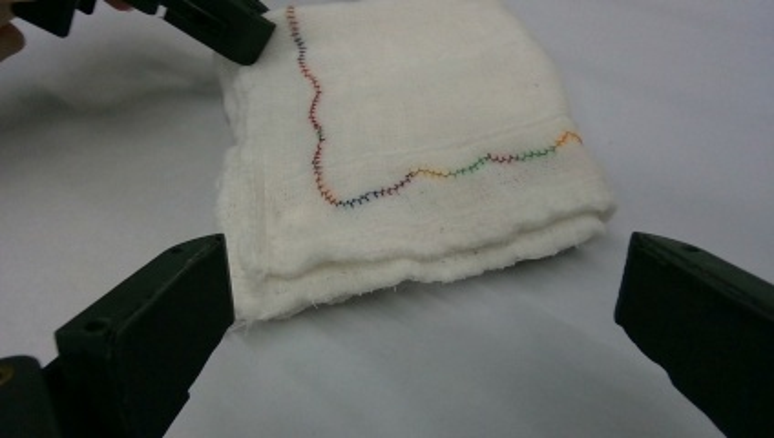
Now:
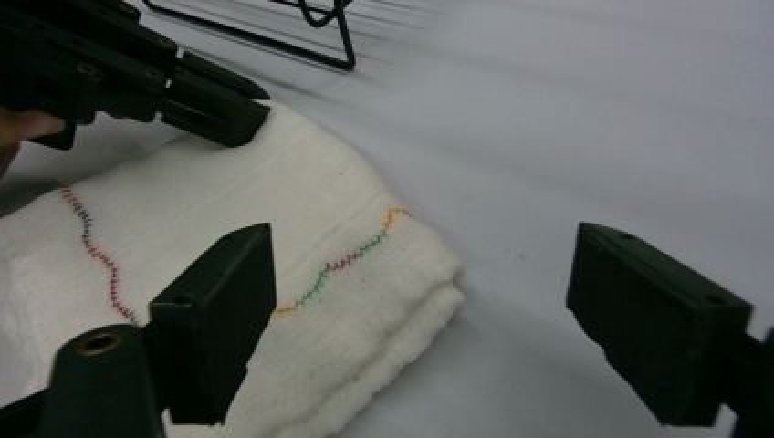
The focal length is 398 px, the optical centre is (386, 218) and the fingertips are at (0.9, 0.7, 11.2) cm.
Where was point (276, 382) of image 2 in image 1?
[411, 222]
